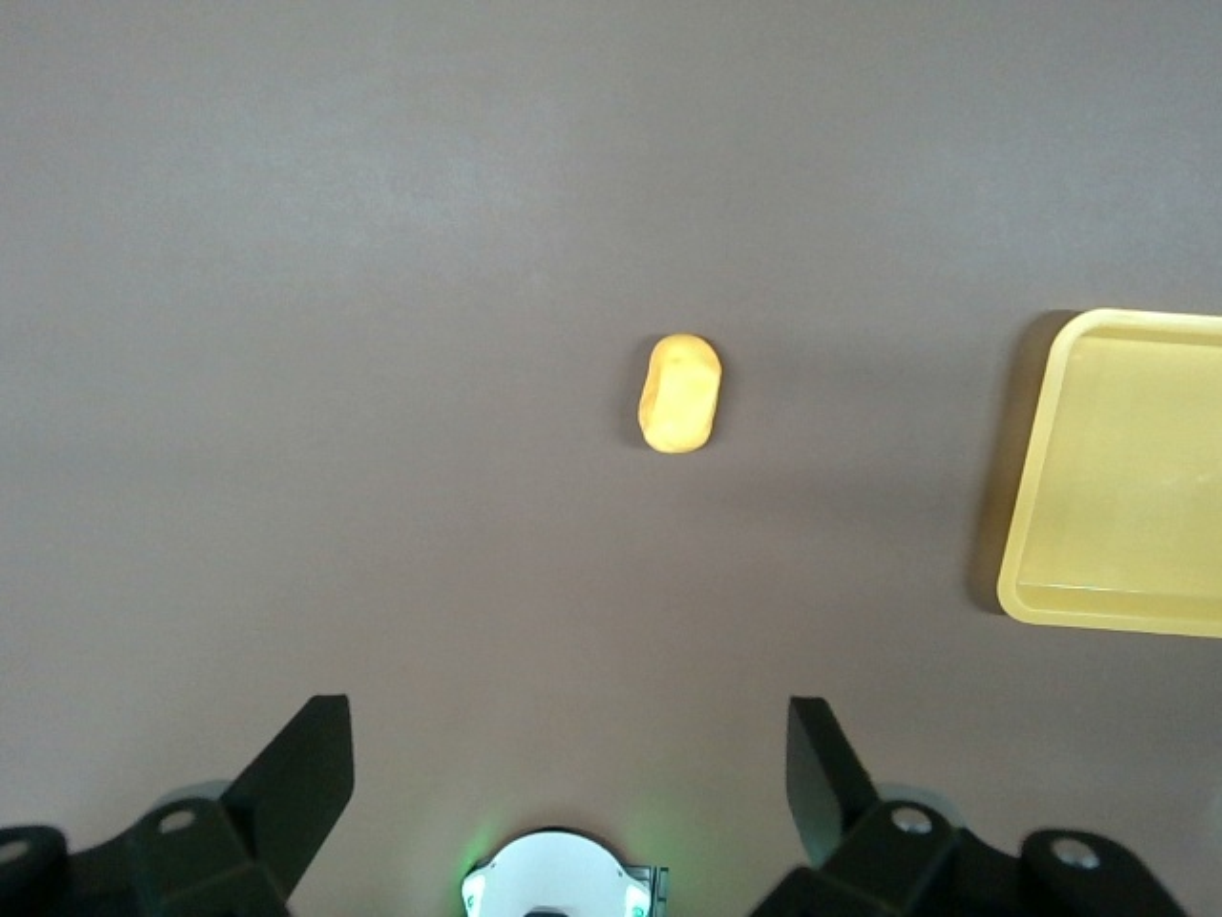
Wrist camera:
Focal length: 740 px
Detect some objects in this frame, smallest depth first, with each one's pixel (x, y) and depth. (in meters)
- yellow soap bar: [680, 392], 0.557 m
- yellow plastic tray: [1116, 524], 0.609 m

